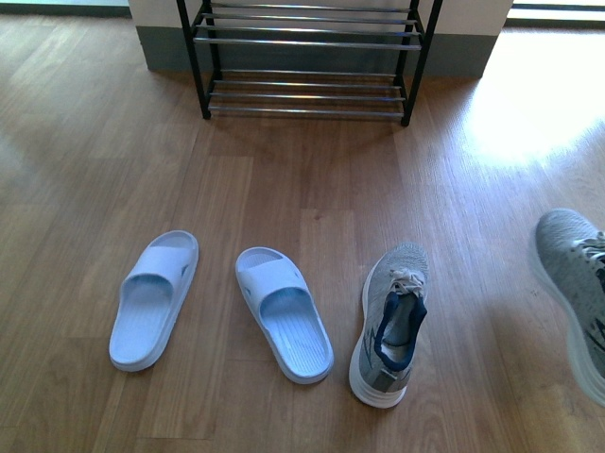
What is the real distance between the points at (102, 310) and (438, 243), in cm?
61.3
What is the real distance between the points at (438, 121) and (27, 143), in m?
0.991
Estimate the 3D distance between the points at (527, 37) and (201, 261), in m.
1.318
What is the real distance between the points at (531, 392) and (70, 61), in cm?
136.8
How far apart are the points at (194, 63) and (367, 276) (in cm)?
61.3
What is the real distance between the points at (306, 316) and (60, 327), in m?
0.397
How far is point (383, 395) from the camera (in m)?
0.496
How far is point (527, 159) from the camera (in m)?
0.874
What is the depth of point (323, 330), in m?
0.574
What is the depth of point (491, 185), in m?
0.815
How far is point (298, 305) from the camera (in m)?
0.603
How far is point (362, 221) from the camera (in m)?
0.731
